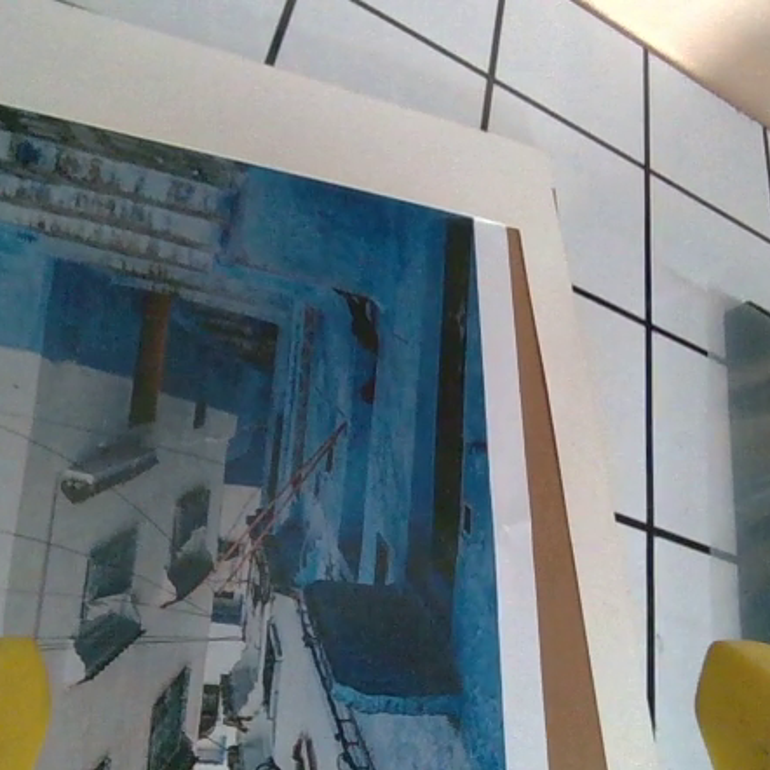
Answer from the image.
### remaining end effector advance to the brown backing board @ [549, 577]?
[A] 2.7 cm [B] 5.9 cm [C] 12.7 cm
[C] 12.7 cm

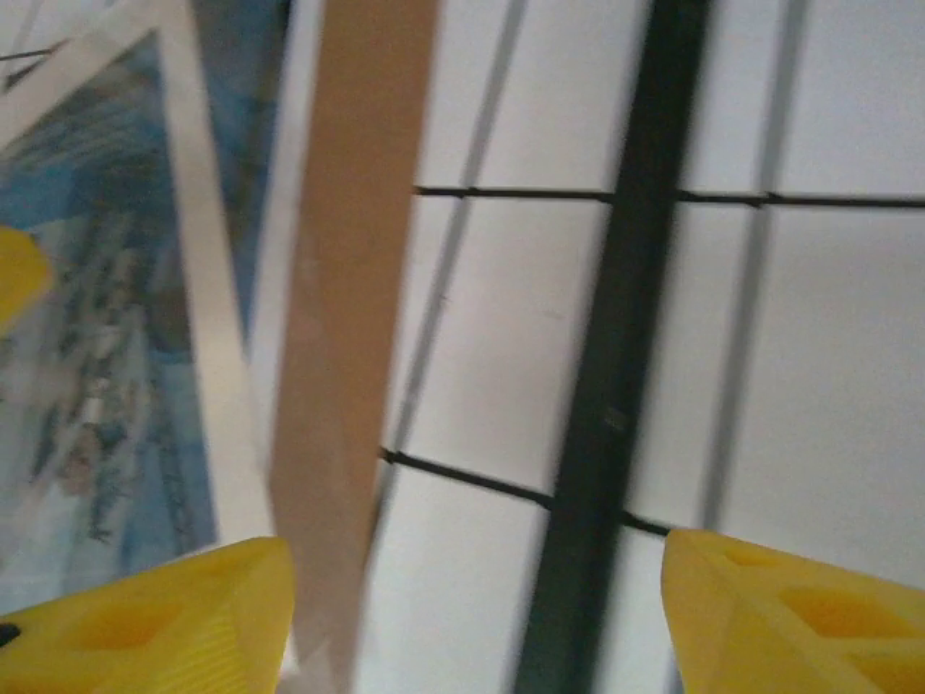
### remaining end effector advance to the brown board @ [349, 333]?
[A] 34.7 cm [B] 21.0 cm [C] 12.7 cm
[C] 12.7 cm

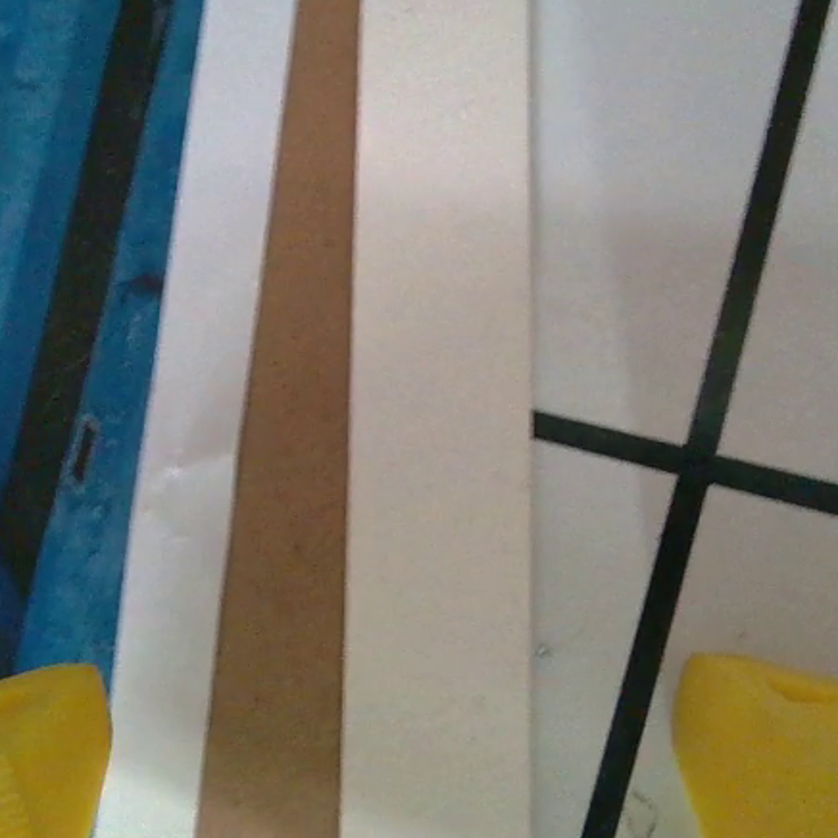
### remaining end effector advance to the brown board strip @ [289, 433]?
3.1 cm

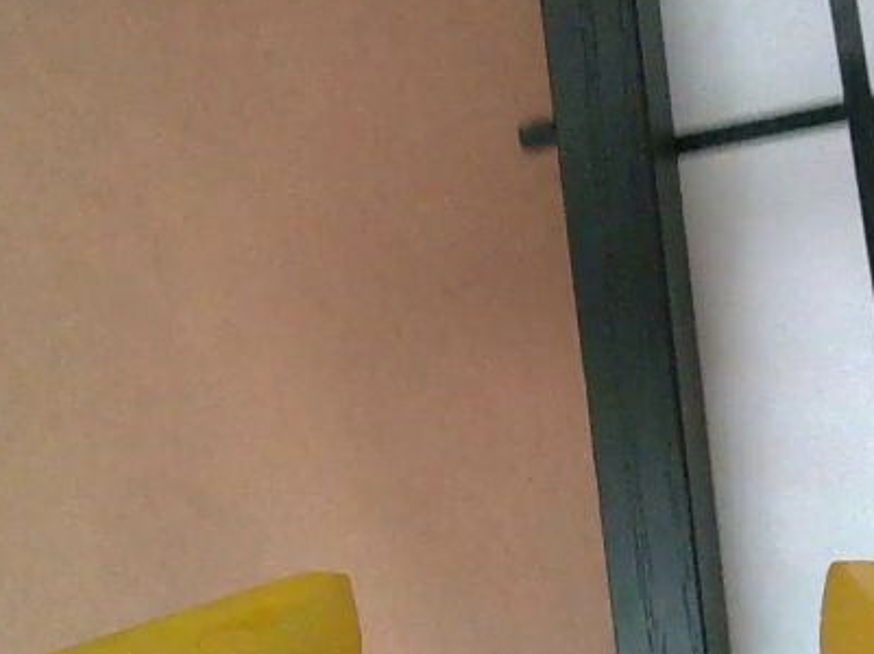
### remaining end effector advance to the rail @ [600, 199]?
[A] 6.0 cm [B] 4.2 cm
[A] 6.0 cm

